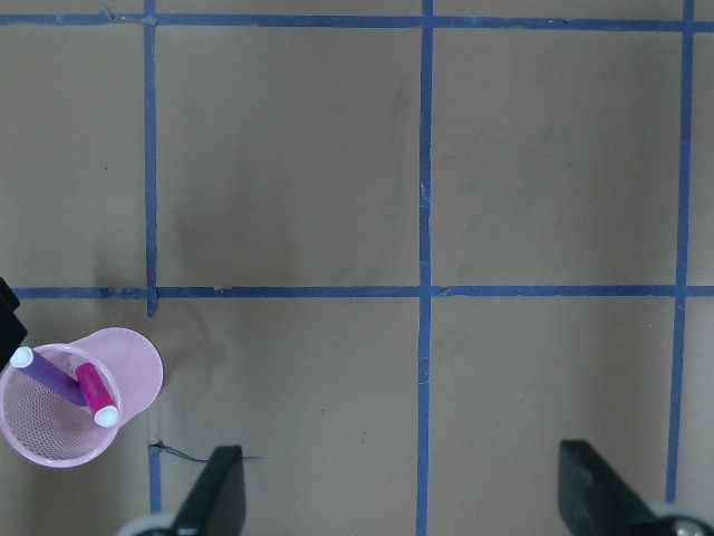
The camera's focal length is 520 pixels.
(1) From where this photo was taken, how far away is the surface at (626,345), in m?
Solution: 0.482 m.
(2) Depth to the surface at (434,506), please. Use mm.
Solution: 486 mm.
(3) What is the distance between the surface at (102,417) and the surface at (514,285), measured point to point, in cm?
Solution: 35.3 cm.
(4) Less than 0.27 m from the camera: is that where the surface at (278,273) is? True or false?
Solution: False.
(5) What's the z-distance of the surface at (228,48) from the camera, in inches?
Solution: 17.9 in.
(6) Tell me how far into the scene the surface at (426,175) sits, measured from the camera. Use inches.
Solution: 18.4 in.
